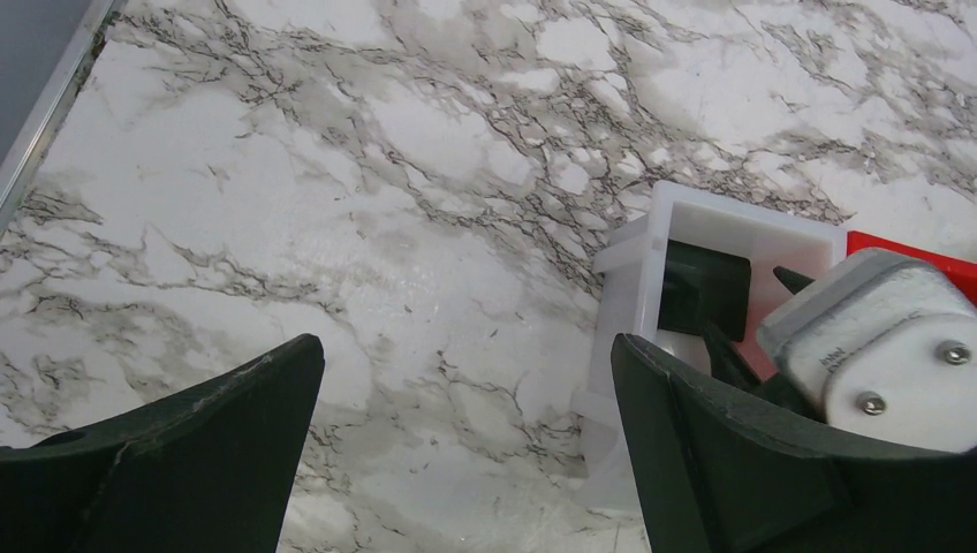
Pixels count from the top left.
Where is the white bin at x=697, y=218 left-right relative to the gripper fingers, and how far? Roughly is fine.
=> 12 cm to the right
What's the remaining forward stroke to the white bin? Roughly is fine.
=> around 12 cm
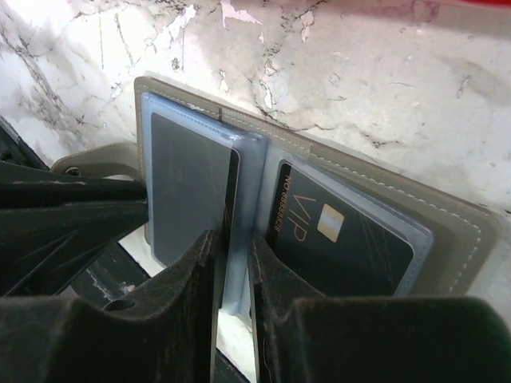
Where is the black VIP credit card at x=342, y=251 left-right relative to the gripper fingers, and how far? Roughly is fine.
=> 4 cm to the right
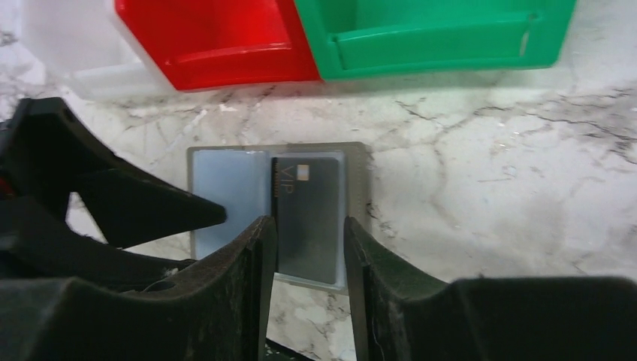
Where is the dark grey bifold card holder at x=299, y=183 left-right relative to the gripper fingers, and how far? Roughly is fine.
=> 1 cm to the left
